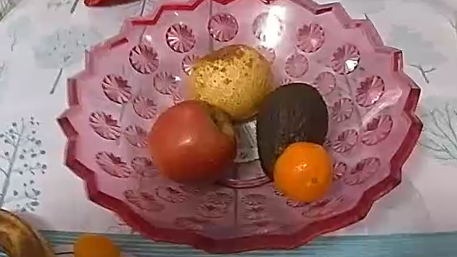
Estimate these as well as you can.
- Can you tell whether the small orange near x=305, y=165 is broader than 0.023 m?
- Yes
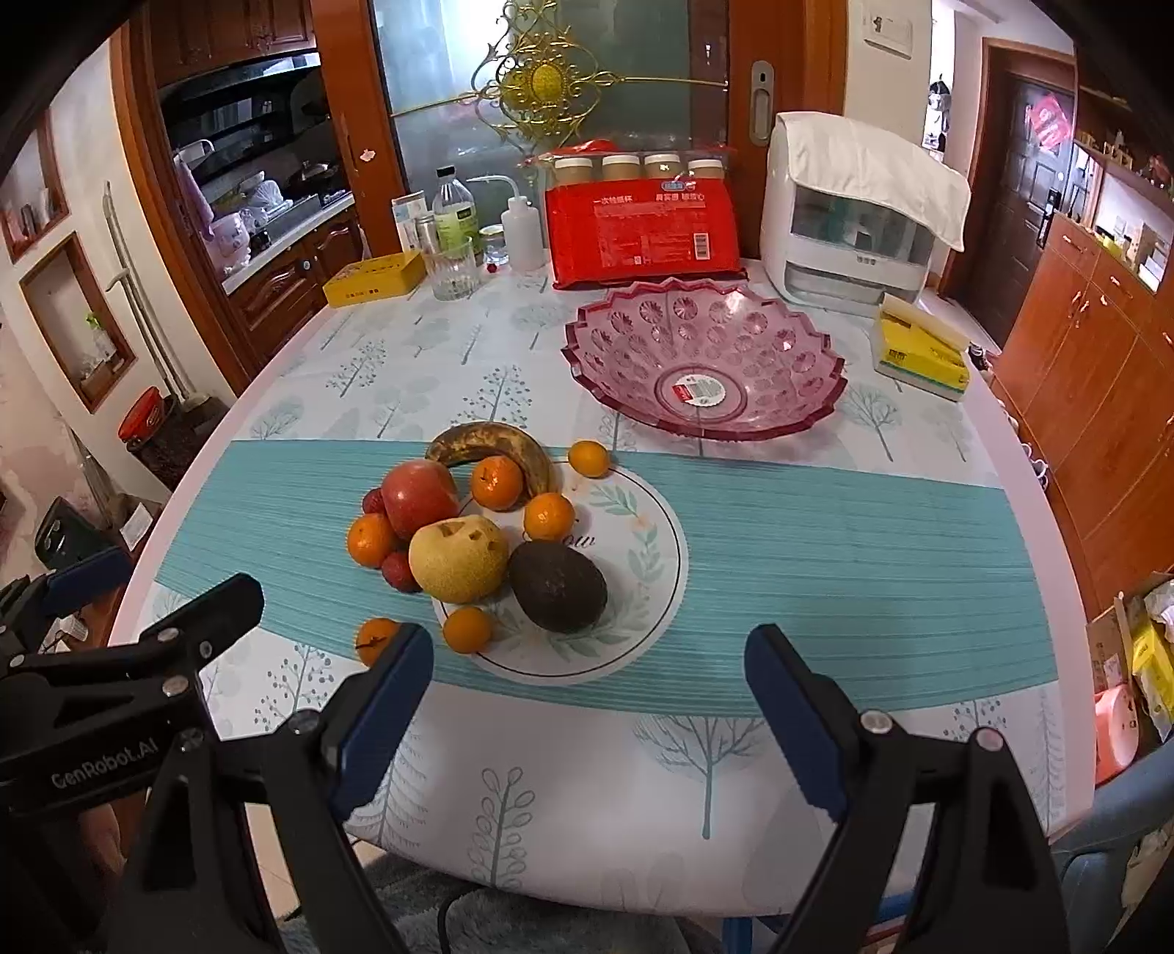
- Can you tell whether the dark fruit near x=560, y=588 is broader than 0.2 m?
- No
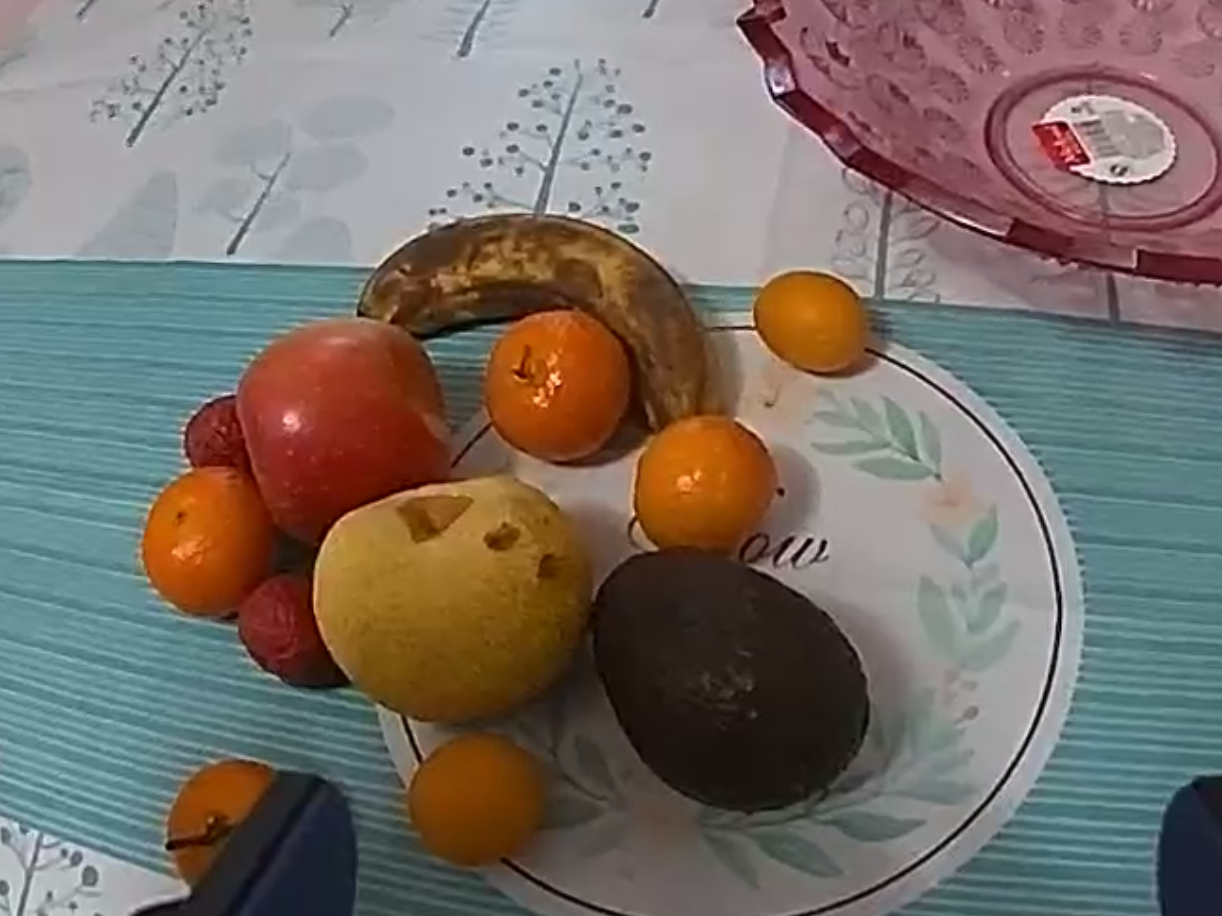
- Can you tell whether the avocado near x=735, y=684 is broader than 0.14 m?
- No
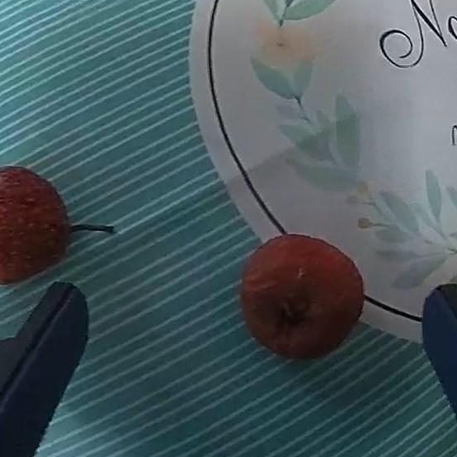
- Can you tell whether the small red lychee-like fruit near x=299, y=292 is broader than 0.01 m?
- Yes
